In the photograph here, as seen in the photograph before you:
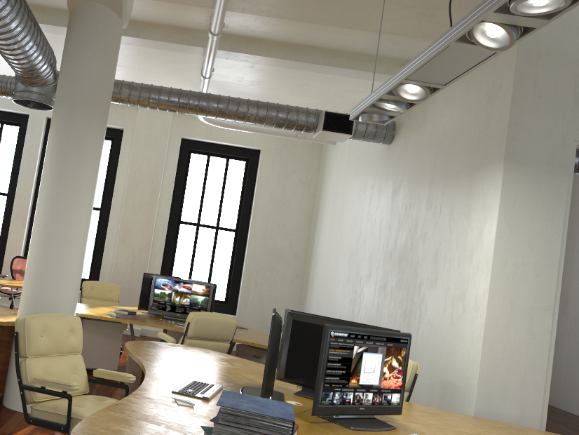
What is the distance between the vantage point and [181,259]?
19.4 m

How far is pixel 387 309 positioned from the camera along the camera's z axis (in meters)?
7.72

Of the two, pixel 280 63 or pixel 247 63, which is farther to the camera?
pixel 247 63

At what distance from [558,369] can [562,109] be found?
817cm

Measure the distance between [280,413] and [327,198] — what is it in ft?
29.6

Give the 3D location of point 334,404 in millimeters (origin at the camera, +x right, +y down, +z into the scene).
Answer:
(240, 1054, 3648)

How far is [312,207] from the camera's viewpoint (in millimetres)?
12484

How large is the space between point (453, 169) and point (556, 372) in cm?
761

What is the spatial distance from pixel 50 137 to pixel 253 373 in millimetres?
2741

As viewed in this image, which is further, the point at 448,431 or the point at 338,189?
the point at 338,189

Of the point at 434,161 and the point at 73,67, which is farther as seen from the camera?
the point at 434,161

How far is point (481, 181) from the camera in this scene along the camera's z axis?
19.7 ft

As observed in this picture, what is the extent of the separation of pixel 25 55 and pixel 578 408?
10.8m

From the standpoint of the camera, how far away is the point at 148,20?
7631 millimetres

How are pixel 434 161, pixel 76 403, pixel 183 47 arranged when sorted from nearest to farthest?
pixel 76 403 → pixel 434 161 → pixel 183 47

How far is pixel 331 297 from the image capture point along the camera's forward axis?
1018 cm

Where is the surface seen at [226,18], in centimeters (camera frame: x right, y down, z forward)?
(-74, -236, 738)

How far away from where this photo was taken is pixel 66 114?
5.30 m

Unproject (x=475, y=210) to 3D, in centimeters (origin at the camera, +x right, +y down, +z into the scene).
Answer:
(161, -6, 604)

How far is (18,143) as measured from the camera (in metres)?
11.6

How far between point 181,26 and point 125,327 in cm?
431

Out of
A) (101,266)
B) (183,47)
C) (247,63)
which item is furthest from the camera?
(101,266)

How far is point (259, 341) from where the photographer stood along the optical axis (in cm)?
740
